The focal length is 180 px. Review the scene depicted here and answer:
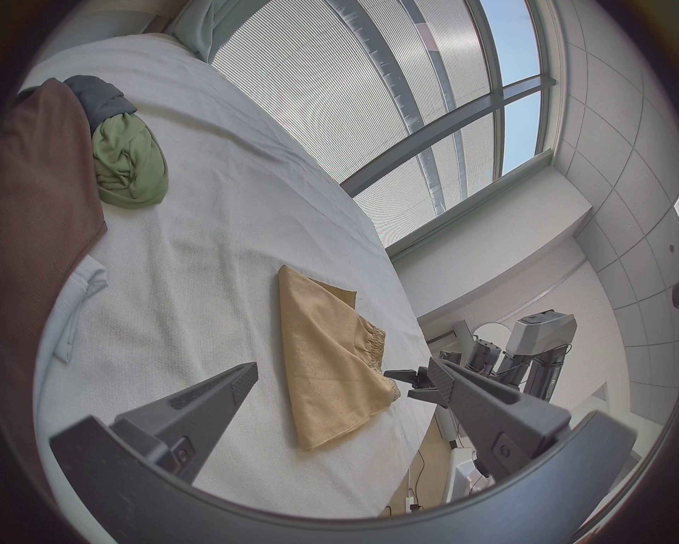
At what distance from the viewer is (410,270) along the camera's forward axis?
6.812ft

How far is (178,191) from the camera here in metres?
0.183

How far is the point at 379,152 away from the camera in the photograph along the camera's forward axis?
126.5 centimetres

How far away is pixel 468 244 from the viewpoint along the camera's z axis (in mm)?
1771

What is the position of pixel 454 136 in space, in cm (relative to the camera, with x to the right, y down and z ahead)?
(95.4, -112.8, 114.2)

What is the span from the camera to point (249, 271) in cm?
23.9

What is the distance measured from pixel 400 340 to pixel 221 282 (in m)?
0.597

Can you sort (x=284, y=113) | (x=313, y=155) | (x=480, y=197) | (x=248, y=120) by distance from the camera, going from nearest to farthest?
(x=248, y=120) → (x=284, y=113) → (x=313, y=155) → (x=480, y=197)

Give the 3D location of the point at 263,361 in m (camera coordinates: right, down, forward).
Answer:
(-0.088, 0.104, 0.192)

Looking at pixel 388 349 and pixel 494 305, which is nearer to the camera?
pixel 388 349

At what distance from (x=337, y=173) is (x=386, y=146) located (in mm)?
438

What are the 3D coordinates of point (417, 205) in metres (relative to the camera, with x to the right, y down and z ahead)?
(0.785, -0.678, 1.706)

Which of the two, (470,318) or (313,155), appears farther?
(470,318)

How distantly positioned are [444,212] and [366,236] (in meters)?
1.352

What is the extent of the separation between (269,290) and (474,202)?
7.466 ft

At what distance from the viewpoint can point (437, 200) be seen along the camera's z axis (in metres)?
1.705

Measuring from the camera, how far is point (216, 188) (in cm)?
24.6

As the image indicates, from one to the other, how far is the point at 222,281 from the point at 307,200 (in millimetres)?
420

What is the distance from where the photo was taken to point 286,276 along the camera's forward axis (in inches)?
10.24

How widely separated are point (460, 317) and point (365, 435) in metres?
2.569

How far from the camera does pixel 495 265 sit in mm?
1588

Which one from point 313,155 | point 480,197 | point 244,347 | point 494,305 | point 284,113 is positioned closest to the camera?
point 244,347

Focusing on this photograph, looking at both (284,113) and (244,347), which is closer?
(244,347)
